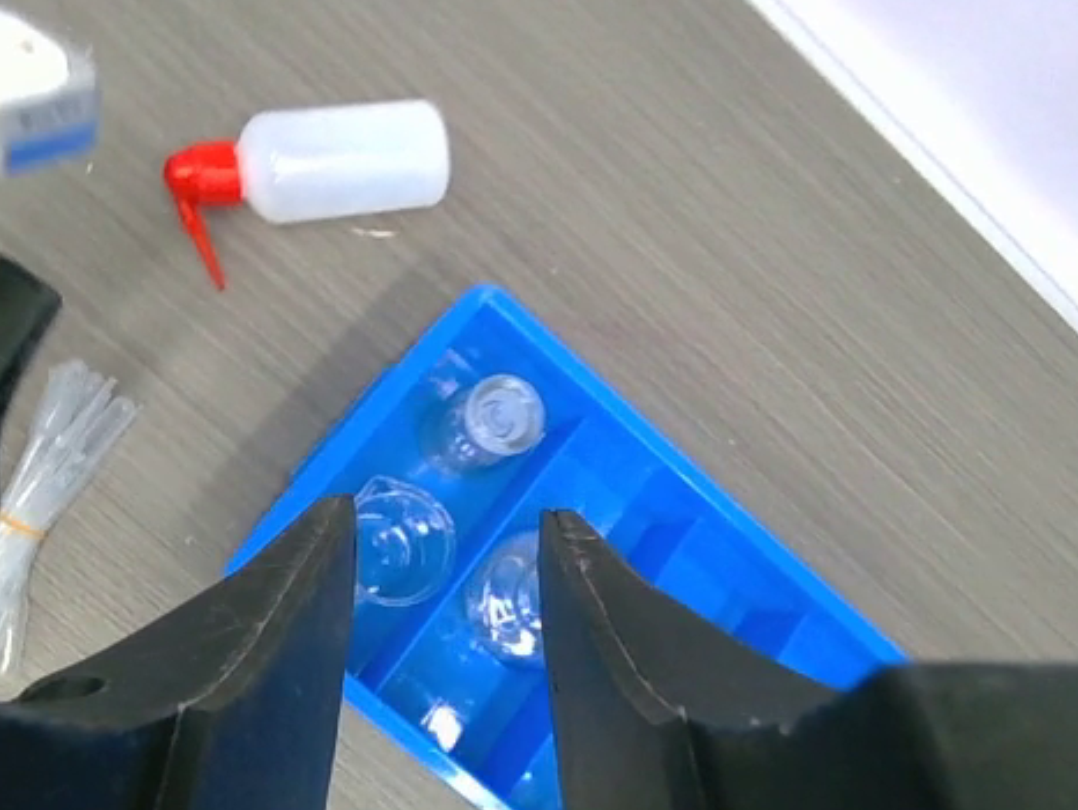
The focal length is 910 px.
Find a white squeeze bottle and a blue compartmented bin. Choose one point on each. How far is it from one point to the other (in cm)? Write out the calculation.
White squeeze bottle: at (366, 158), depth ≈ 47.8 cm
Blue compartmented bin: at (468, 713), depth ≈ 49.1 cm
Gap across the image ≈ 30.2 cm
Depth gap = 49.1 − 47.8 = 1.3 cm
Straight-line distance = √(gap across the image² + depth gap²) = √(30.2² + 1.3²) = 30.2 cm
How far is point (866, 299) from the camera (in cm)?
61.9
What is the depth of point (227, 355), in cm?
49.3
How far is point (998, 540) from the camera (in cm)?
61.4
